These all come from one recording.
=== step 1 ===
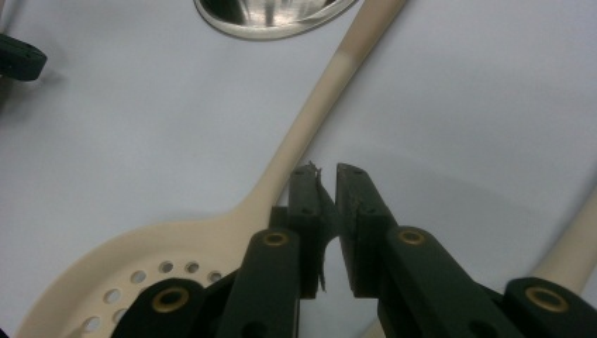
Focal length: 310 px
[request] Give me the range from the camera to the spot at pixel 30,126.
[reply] 9.3 in
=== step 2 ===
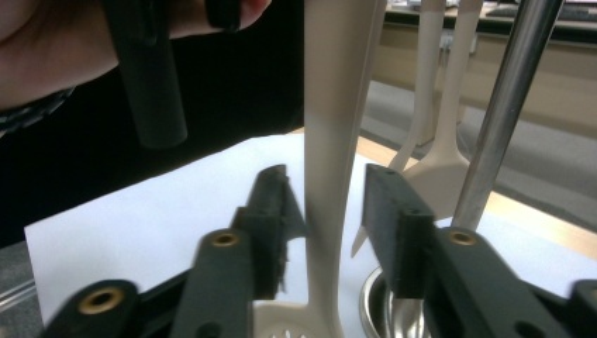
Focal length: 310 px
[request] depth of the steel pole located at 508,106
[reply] 7.1 in
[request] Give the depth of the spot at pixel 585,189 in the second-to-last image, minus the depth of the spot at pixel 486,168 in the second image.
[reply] -2.5 in
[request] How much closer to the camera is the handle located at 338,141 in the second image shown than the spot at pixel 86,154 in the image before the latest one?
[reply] 5.1 in
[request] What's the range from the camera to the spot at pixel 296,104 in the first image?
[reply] 7.6 in
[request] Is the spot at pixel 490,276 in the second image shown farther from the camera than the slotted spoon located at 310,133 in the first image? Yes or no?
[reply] no
